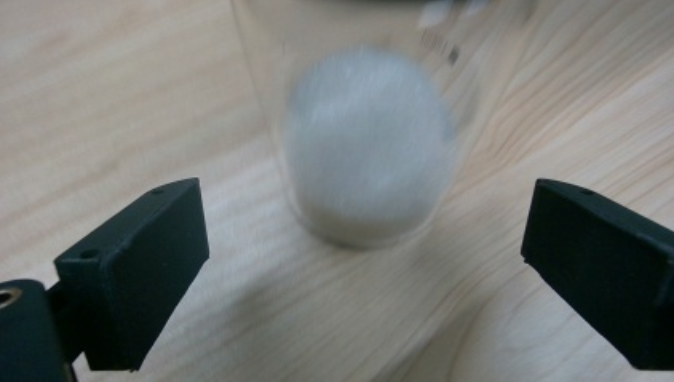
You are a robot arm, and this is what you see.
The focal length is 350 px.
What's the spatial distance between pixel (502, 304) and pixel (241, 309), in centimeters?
About 11.2 centimeters

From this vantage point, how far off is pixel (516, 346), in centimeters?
About 14.2 centimeters

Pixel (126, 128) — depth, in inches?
About 7.7 inches

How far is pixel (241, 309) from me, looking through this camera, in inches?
About 5.8 inches

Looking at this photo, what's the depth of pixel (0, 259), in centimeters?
About 15.9 centimeters

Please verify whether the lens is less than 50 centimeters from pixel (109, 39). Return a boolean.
True

